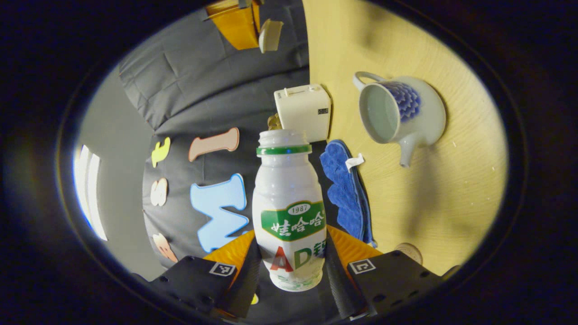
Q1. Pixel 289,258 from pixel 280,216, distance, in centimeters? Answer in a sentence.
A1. As the crow flies, pixel 289,258 to pixel 280,216 is 4.2 centimeters.

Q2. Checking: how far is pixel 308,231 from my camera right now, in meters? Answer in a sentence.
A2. Pixel 308,231 appears at a camera distance of 0.091 meters.

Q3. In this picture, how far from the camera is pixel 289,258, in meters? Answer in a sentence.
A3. Relative to the camera, pixel 289,258 sits at a depth of 0.086 meters.

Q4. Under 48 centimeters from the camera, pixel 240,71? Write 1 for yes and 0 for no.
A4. 0

